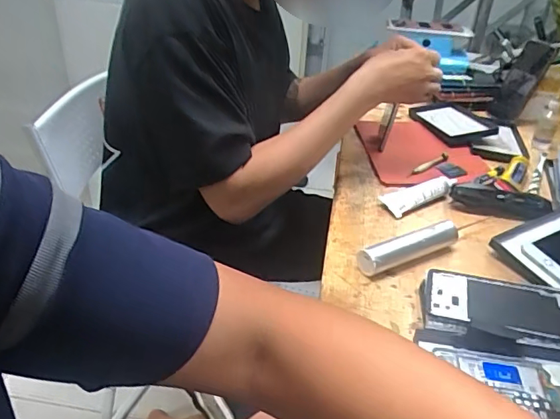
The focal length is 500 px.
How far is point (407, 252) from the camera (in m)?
0.615
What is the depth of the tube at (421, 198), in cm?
74.7
